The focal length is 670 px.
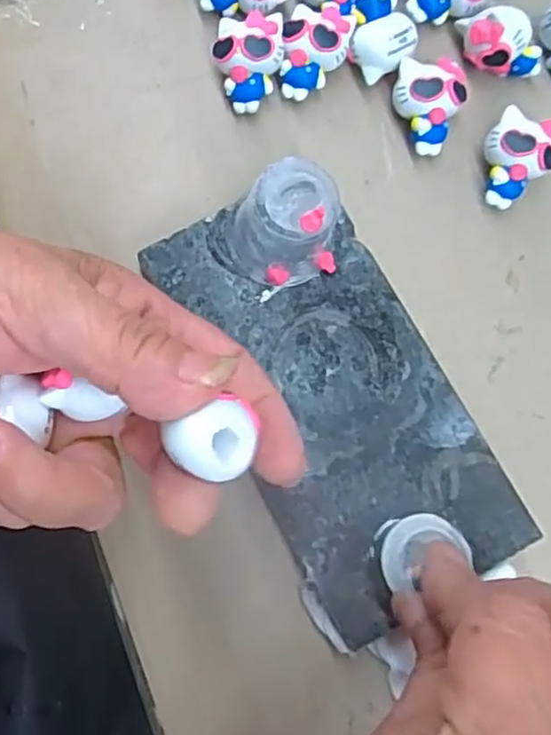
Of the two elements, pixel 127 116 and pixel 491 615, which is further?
pixel 127 116

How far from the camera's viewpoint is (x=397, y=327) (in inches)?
9.51

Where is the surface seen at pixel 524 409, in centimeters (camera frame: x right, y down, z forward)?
(9.1, 1.4, 26.8)

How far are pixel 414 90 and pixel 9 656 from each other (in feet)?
0.83

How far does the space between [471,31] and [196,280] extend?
14.5 cm

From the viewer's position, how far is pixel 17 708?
9.69 inches

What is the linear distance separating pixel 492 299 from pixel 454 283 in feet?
0.05

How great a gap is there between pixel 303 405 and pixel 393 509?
0.04m

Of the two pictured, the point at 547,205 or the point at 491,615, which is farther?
the point at 547,205

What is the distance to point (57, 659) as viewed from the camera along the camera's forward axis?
256 mm

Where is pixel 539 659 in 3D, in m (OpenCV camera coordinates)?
(0.056, 0.062, 0.163)

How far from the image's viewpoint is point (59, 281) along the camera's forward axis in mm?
164

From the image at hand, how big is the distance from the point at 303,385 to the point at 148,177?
0.320 ft

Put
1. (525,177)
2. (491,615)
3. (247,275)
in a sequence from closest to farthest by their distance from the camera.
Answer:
(491,615)
(247,275)
(525,177)

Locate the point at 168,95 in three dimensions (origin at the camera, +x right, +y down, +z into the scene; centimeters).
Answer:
(-4.2, -10.6, 25.0)

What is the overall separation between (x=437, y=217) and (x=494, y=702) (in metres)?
0.17

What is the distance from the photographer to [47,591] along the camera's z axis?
0.858 feet

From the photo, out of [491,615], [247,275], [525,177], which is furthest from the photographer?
[525,177]

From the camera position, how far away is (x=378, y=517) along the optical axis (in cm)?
23.4

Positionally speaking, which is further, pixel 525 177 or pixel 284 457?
pixel 525 177

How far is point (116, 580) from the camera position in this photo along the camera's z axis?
0.801 feet

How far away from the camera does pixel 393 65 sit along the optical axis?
25.2 cm

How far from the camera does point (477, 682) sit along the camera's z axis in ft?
0.52
